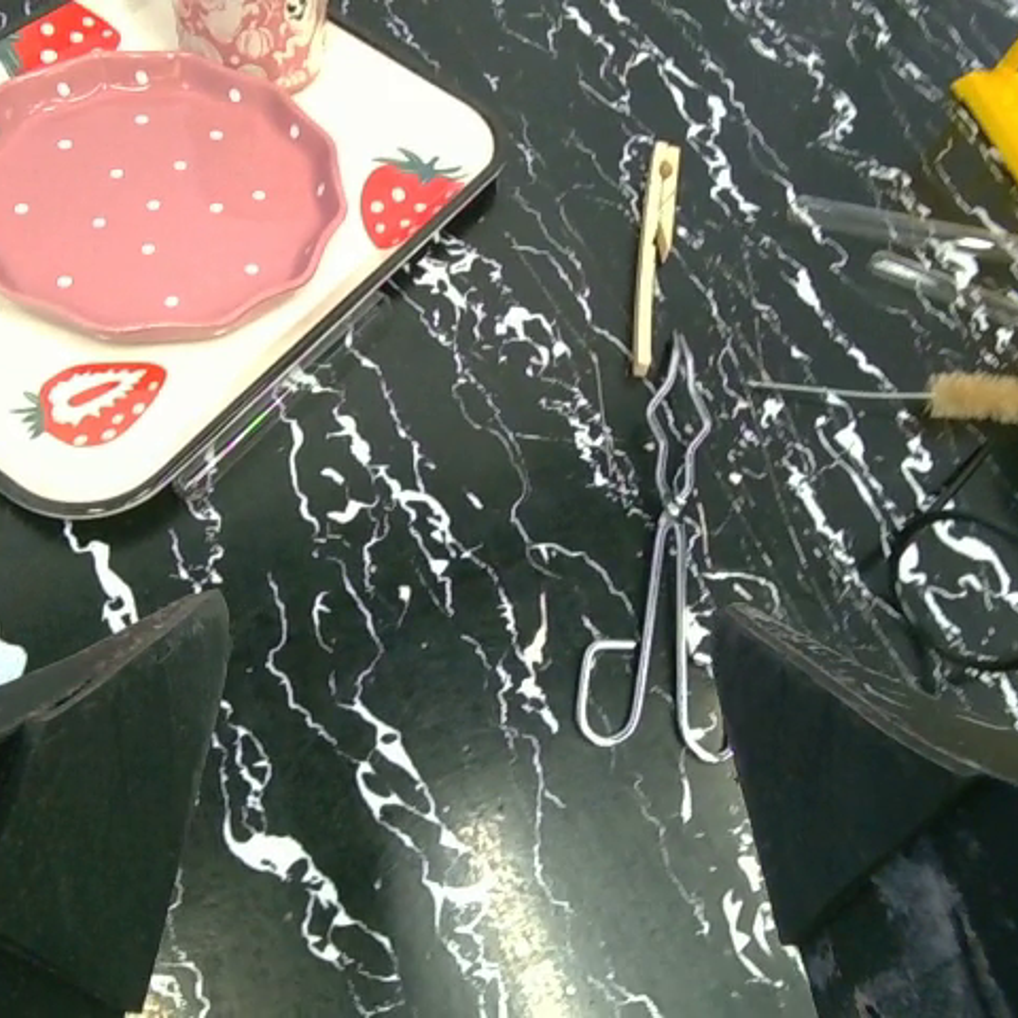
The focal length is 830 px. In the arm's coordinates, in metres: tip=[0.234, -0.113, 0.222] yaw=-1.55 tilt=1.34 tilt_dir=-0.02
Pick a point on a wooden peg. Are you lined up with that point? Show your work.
Wooden peg: at (662, 181)
Spot straight below the gripper: (388, 797)
Gap right in the picture ≈ 0.145 m
Gap up in the picture ≈ 0.367 m
Picture right, in the arm's axes = (cos(yaw), sin(yaw)) = (cos(-1.55), sin(-1.55)) = (0.021, -1.000)
Picture up, in the arm's axes = (-sin(yaw), cos(yaw)) = (1.000, 0.021)
Move = gap right × picture right + gap up × picture up = 0.145 × (0.021, -1.000) + 0.367 × (1.000, 0.021) = (0.370, -0.137) m
Target = tip + move = (0.234, -0.113) + (0.370, -0.137) = (0.604, -0.250) m
Length of the move = √(0.370² + (-0.137)²) = 0.395 m
Lined up (within 0.02 m)? 0.395 ≥ 0.02, so no
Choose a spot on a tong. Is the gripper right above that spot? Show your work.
Tong: at (677, 493)
Spot straight below the gripper: (388, 797)
Gap right in the picture ≈ 0.138 m
Gap up in the picture ≈ 0.155 m
Picture right, in the arm's axes = (cos(yaw), sin(yaw)) = (cos(-1.55), sin(-1.55)) = (0.021, -1.000)
Picture up, in the arm's axes = (-sin(yaw), cos(yaw)) = (1.000, 0.021)
Move = gap right × picture right + gap up × picture up = 0.138 × (0.021, -1.000) + 0.155 × (1.000, 0.021) = (0.158, -0.135) m
Target = tip + move = (0.234, -0.113) + (0.158, -0.135) = (0.392, -0.248) m
Length of the move = √(0.158² + (-0.135)²) = 0.208 m
Lined up (within 0.02 m)? 0.208 ≥ 0.02, so no
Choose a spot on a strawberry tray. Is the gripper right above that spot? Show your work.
Strawberry tray: at (73, 423)
Spot straight below the gripper: (388, 797)
Gap right in the picture ≈ -0.156 m
Gap up in the picture ≈ 0.157 m
Picture right, in the arm's axes = (cos(yaw), sin(yaw)) = (cos(-1.55), sin(-1.55)) = (0.021, -1.000)
Picture up, in the arm's axes = (-sin(yaw), cos(yaw)) = (1.000, 0.021)
Move = gap right × picture right + gap up × picture up = -0.156 × (0.021, -1.000) + 0.157 × (1.000, 0.021) = (0.154, 0.159) m
Target = tip + move = (0.234, -0.113) + (0.154, 0.159) = (0.388, 0.046) m
Length of the move = √(0.154² + 0.159²) = 0.221 m
Lined up (within 0.02 m)? 0.221 ≥ 0.02, so no
